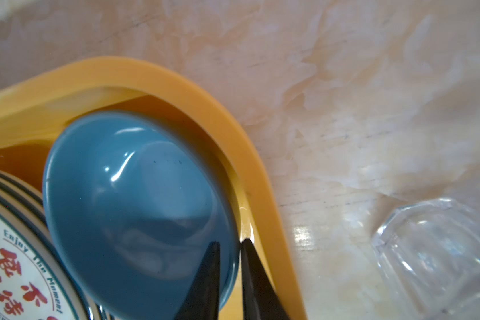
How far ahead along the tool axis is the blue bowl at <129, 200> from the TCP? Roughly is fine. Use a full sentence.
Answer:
In the pointing direction, the distance still to close between the jaws and the blue bowl at <129, 200> is 0.04 m.
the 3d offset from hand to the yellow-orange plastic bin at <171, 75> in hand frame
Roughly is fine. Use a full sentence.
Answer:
The move that takes the tool tip to the yellow-orange plastic bin at <171, 75>, in its own frame, is 0.02 m left, 0.08 m up and 0.01 m back.
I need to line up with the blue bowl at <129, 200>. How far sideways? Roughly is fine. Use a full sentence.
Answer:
The side-to-side move that centers the gripper on the blue bowl at <129, 200> is 0.07 m left.
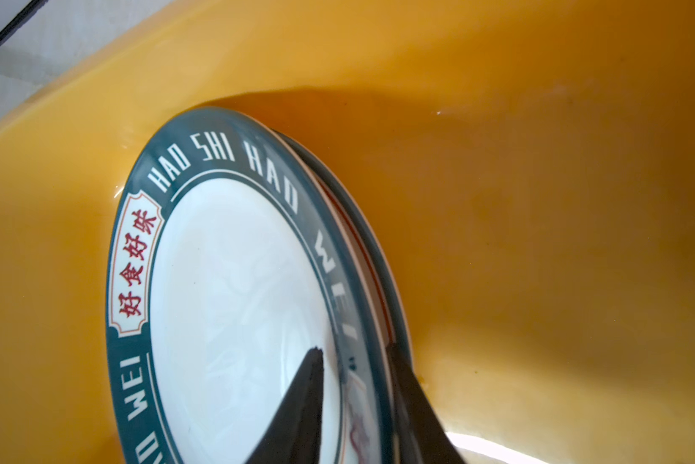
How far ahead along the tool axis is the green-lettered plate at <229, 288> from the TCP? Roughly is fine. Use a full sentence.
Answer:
In the pointing direction, the distance still to close between the jaws and the green-lettered plate at <229, 288> is 0.05 m.
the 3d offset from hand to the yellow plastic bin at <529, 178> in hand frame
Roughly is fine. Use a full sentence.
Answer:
The move that takes the tool tip to the yellow plastic bin at <529, 178>, in its own frame, is 0.06 m right, 0.05 m up and 0.03 m forward.
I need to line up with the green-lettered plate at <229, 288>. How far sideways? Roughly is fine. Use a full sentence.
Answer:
The side-to-side move that centers the gripper on the green-lettered plate at <229, 288> is 0.06 m left.
